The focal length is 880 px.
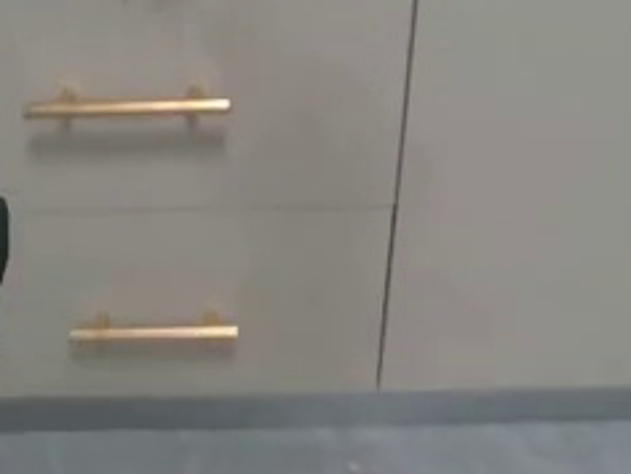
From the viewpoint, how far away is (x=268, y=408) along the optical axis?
0.923 metres

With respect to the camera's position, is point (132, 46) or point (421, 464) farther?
point (421, 464)

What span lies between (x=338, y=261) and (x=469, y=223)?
0.124 meters

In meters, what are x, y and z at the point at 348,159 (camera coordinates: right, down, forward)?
(0.027, -0.066, 0.736)

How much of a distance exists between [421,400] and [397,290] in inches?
6.05

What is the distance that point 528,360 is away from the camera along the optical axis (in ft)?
3.105

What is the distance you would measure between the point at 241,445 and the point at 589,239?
1.301 ft

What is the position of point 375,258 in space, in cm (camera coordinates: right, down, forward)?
(5.5, 1.9, 81.7)

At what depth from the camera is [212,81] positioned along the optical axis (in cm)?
67.4

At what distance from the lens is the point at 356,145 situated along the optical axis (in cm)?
72.9

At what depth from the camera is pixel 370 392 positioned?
37.14 inches

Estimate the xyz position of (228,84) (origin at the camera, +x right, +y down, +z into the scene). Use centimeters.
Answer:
(-6.8, -11.9, 67.7)

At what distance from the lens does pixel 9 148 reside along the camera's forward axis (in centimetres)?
69.4

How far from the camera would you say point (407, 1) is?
0.650 m

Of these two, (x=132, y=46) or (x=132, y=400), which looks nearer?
(x=132, y=46)

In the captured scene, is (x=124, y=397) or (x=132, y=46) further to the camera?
(x=124, y=397)

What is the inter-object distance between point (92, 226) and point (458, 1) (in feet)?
1.174

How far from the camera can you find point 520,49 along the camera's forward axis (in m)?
0.689

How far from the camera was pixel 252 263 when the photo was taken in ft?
2.630

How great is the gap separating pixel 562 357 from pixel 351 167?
36.3 cm

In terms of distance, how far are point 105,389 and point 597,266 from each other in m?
0.514
